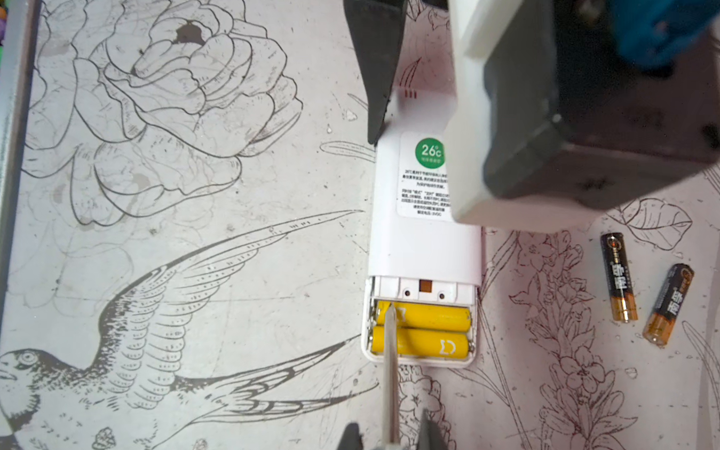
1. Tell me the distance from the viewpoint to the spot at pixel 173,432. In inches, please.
approximately 6.1 in
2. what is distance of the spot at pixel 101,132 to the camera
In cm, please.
approximately 18.9 cm
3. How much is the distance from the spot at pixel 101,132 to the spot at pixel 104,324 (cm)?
approximately 8.7 cm
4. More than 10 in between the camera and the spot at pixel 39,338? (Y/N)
N
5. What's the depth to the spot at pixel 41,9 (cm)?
approximately 20.5 cm
